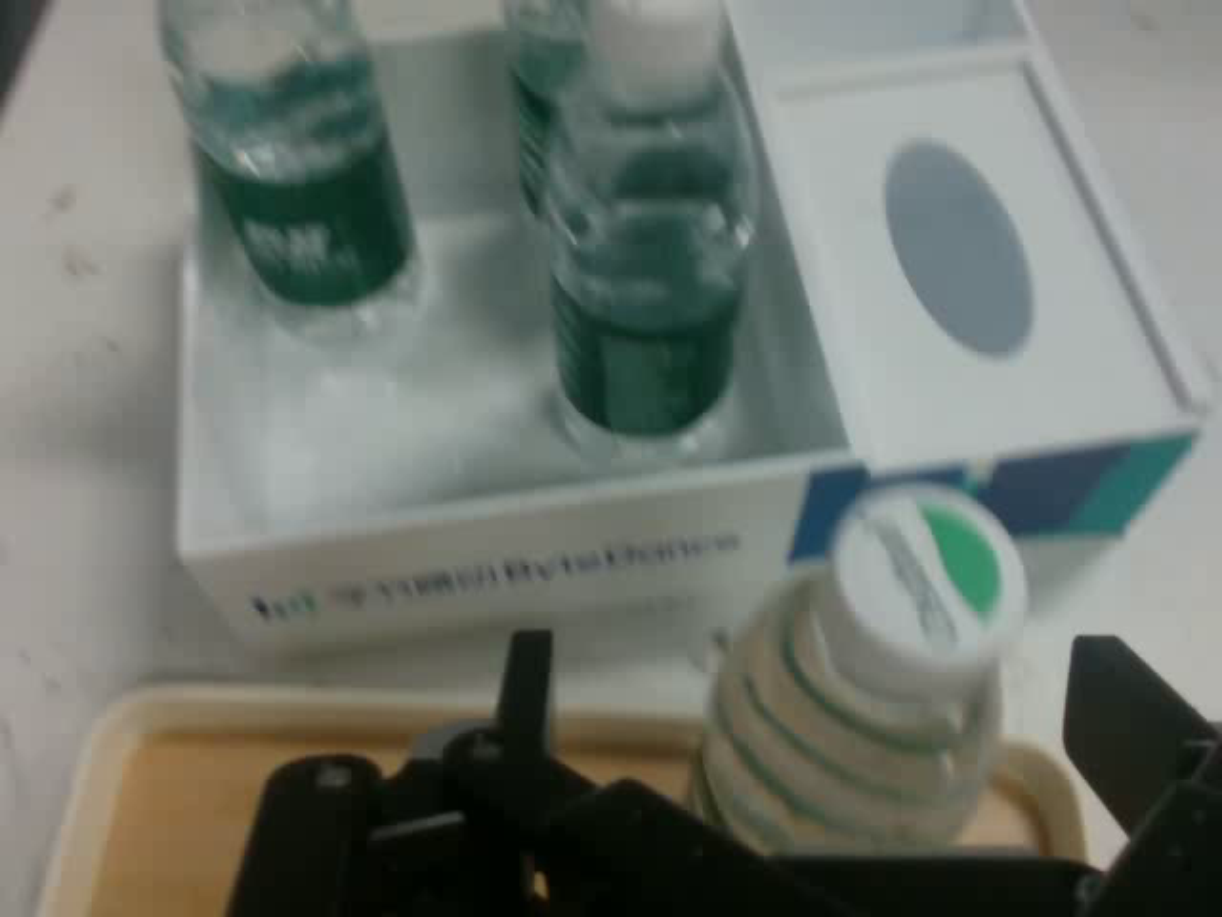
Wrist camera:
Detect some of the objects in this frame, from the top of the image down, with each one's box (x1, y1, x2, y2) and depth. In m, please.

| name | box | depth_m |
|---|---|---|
| bottle with white cap | [546, 0, 756, 470] | 0.297 |
| clear green-label water bottle | [160, 0, 416, 336] | 0.337 |
| bottle with white cap | [691, 485, 1027, 854] | 0.202 |
| beige wooden tray | [38, 686, 1086, 917] | 0.362 |

